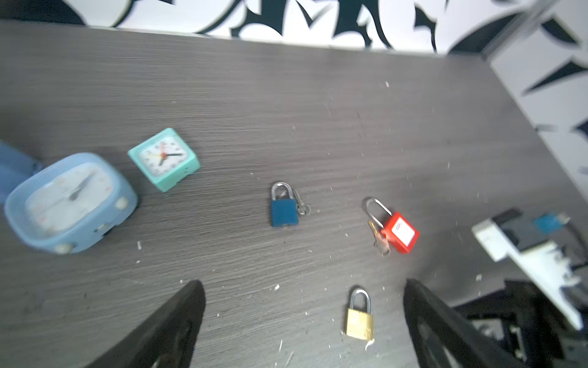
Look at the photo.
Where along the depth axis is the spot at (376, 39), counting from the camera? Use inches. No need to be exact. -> 22 inches.
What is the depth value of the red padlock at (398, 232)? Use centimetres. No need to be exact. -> 31 centimetres.
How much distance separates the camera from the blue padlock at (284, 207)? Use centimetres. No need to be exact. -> 30 centimetres.
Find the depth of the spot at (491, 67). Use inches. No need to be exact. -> 24 inches.
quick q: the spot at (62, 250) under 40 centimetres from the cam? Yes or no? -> Yes.
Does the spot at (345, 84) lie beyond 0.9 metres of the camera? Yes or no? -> No.
